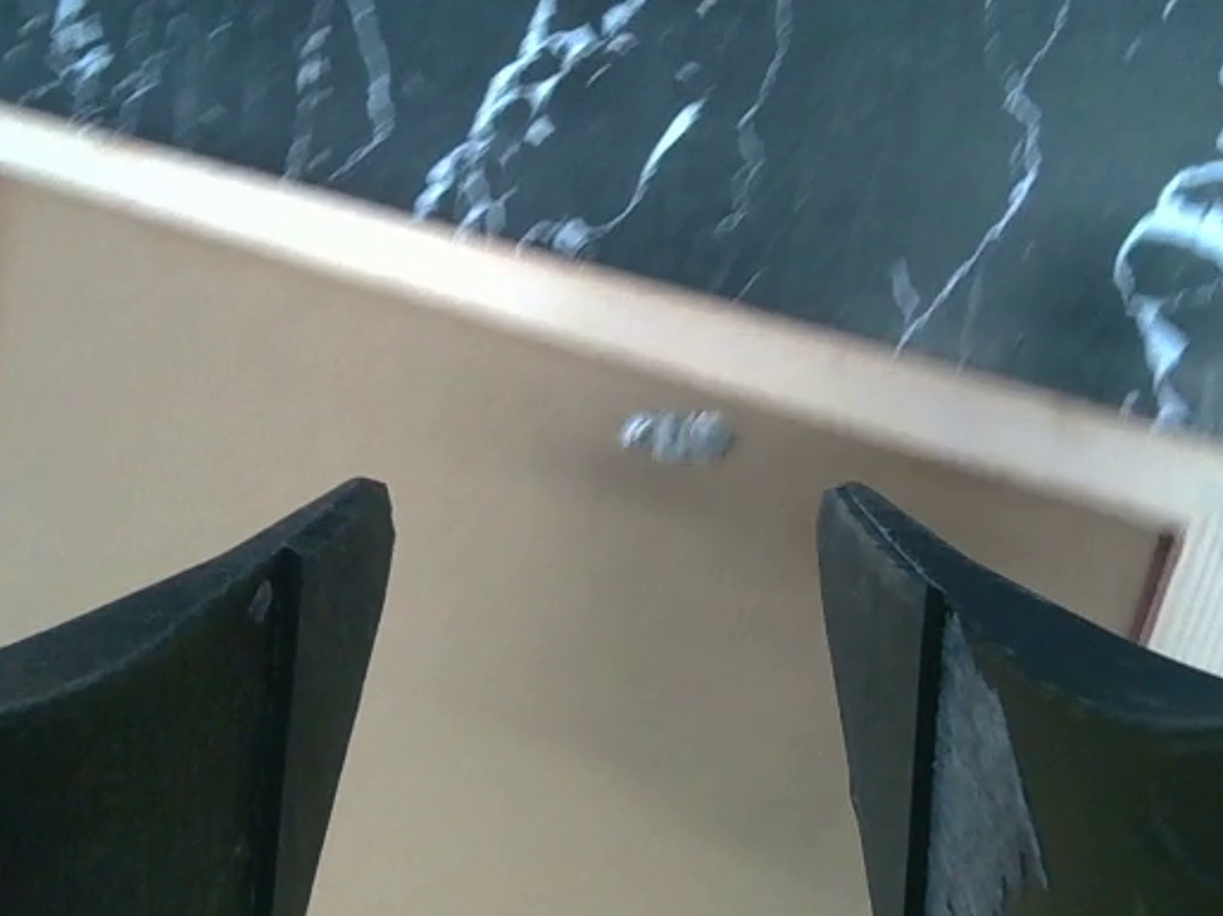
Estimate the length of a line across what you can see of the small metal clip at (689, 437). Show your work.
Real size ≈ 2.5 cm
Endpoints: (619, 434), (731, 439)
Size in the image = √((731 − 619)² + (439 − 434)²) = 112 px
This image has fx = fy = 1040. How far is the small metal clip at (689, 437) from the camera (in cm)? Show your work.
Distance from the camera = focal length × real size ÷ size in the image = 1040 × 2.5 ÷ 112 = 23.2 cm
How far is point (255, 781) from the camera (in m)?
0.099
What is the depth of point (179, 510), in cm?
27.5
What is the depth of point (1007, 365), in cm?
19.7
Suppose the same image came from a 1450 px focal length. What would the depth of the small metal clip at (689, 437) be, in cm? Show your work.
Distance from the camera = focal length × real size ÷ size in the image = 1450 × 2.5 ÷ 112 = 32.4 cm
